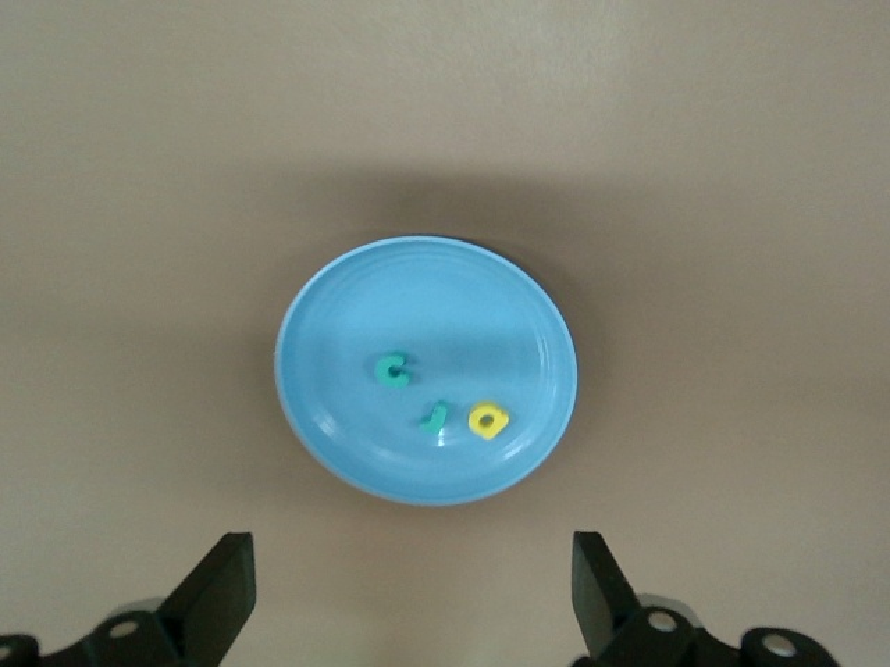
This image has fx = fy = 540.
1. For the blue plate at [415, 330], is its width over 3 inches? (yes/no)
Yes.
